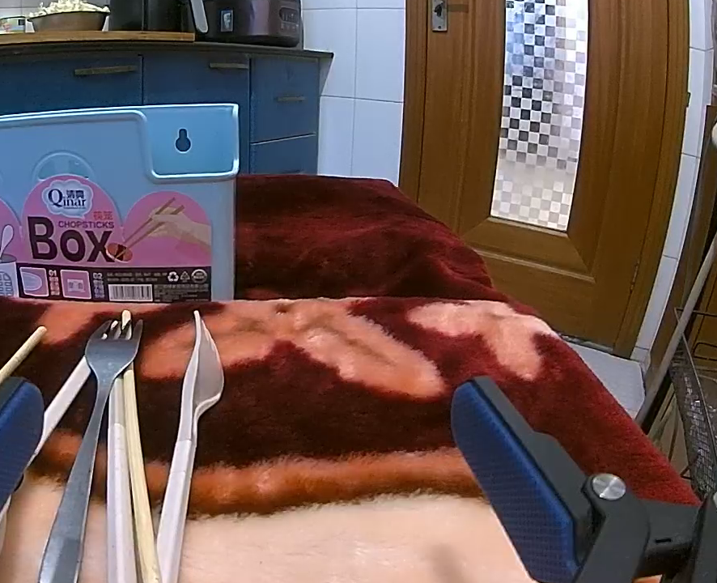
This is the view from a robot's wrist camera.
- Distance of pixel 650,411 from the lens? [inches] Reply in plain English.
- Relative to the camera, pixel 650,411 sits at a depth of 20.1 in.
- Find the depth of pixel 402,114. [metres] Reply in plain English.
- Pixel 402,114 appears at a camera distance of 1.486 m.
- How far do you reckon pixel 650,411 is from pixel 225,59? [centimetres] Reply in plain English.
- Pixel 650,411 and pixel 225,59 sit about 113.1 cm from each other.
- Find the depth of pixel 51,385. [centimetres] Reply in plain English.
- The camera is separated from pixel 51,385 by 18.0 cm.
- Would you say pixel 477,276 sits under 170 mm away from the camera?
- No
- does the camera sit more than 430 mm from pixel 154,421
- No
